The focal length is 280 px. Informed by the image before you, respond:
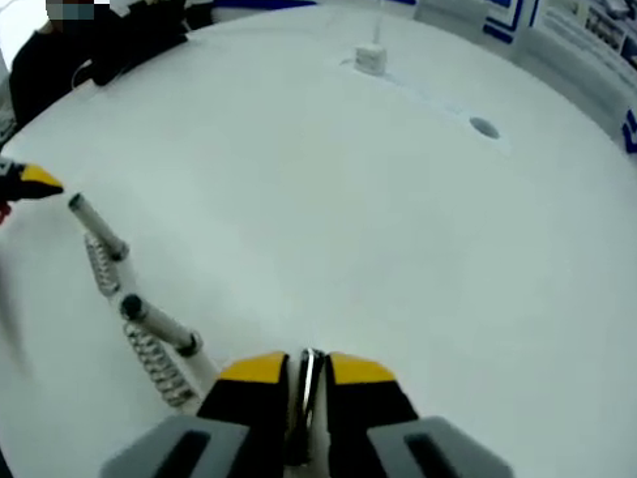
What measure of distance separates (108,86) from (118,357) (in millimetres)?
483

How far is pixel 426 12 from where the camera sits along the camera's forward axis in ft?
3.859

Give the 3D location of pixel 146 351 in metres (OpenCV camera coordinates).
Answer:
(-0.094, 0.064, 0.121)

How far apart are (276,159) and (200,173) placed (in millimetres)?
62

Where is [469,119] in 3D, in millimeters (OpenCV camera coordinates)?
(182, -140, 271)

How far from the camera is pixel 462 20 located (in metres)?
1.069

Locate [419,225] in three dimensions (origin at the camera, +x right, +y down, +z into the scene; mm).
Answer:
(69, -9, 180)

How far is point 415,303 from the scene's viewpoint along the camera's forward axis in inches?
5.86

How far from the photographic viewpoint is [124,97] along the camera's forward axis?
0.970 ft

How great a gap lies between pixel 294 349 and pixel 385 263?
2.90 inches

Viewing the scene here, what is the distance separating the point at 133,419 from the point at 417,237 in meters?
0.207

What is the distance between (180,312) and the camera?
0.139 metres

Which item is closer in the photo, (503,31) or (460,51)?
(460,51)

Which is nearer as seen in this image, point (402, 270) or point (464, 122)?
point (402, 270)

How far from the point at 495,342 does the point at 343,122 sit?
22.3 cm

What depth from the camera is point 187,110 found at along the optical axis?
0.258 metres

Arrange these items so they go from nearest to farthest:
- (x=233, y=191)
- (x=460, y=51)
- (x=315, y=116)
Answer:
(x=233, y=191)
(x=315, y=116)
(x=460, y=51)

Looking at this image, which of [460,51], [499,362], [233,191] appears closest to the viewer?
[499,362]

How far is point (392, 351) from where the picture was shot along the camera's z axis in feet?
0.438

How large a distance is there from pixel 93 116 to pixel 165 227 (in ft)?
0.971

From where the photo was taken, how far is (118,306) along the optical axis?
0.447 ft

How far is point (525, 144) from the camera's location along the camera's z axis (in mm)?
258
